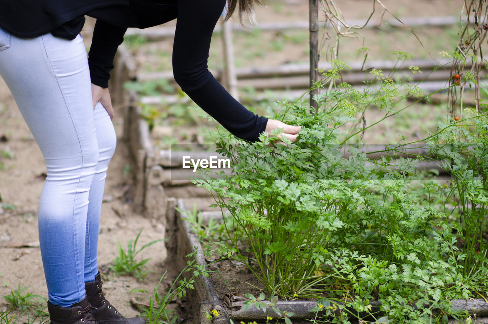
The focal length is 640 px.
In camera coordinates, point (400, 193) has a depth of 1.52 m.
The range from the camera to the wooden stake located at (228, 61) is 3.44 m.
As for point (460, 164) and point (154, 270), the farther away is point (154, 270).
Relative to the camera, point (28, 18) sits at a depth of 1.35 m.
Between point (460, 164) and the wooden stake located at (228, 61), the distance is 2.05 m.
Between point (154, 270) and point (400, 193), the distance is 0.90 m.
